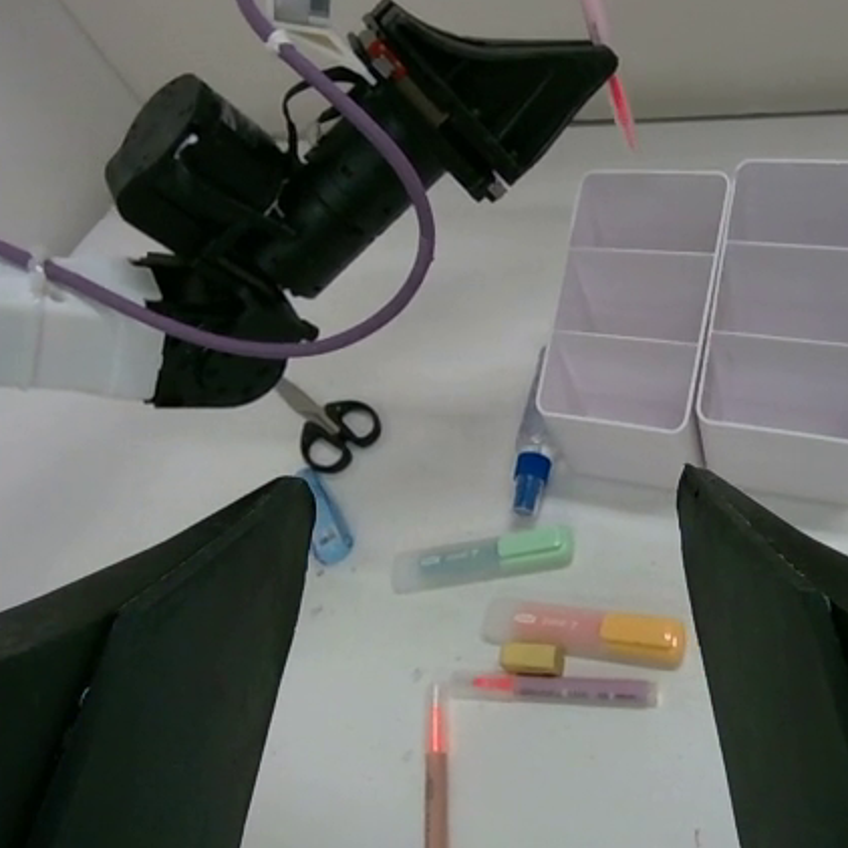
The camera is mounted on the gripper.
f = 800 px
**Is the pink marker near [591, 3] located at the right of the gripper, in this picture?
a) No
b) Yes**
b)

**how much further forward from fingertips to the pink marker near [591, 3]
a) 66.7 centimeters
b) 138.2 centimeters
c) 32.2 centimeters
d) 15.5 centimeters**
c)

